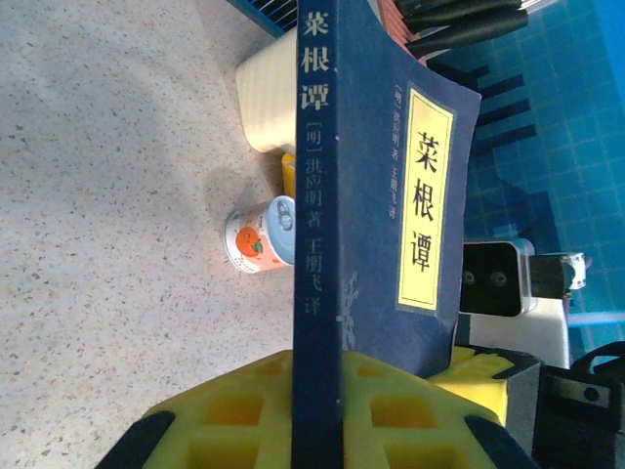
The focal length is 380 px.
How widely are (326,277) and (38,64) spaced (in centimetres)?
33.0

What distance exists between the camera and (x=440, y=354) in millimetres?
164

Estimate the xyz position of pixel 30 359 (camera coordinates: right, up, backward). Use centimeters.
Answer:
(-18.3, -8.1, -24.4)

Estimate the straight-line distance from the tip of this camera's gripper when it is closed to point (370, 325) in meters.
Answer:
0.036

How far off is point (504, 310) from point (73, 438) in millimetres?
287

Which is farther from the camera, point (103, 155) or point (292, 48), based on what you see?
point (292, 48)

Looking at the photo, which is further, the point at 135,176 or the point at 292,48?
the point at 292,48

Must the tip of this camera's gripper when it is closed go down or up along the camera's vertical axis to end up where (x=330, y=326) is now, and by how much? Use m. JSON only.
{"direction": "up", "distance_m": 0.018}

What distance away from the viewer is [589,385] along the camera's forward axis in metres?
0.171

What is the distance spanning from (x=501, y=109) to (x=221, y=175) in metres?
0.474

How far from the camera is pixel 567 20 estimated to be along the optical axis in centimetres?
57.1

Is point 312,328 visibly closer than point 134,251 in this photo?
Yes

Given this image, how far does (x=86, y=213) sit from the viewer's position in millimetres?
292

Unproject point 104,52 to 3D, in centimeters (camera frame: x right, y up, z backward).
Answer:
(-18.3, 16.0, -33.2)

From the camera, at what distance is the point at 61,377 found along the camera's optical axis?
0.256 m

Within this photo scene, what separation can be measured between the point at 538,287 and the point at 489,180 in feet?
1.539

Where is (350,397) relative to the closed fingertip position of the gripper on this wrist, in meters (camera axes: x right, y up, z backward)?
(0.006, 0.004, 0.024)

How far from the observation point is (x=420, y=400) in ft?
0.229

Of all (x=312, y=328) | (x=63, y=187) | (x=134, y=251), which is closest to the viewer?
(x=312, y=328)

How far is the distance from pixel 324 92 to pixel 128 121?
12.57 inches

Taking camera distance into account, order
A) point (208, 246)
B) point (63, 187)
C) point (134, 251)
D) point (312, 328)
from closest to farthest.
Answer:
point (312, 328), point (63, 187), point (134, 251), point (208, 246)

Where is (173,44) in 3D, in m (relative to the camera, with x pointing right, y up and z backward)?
(-0.148, 0.202, -0.401)

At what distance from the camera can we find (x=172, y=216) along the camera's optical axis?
1.174 feet

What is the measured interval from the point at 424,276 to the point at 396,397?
9.1cm

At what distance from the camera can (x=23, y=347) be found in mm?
243

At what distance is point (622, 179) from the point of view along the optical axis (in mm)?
522

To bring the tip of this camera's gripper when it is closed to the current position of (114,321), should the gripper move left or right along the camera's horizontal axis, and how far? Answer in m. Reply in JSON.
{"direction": "left", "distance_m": 0.155}
